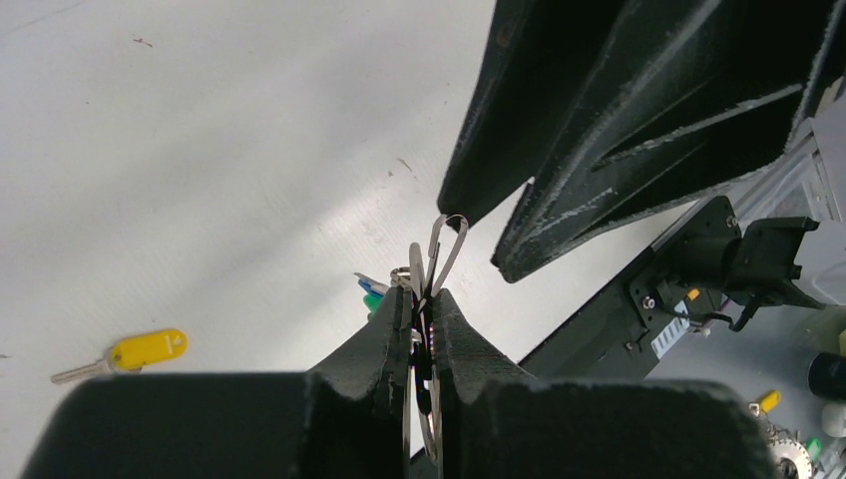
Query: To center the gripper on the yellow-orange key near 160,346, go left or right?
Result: Left.
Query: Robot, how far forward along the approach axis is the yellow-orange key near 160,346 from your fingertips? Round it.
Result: 6 cm.
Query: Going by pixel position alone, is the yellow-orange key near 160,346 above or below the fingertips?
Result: Below.
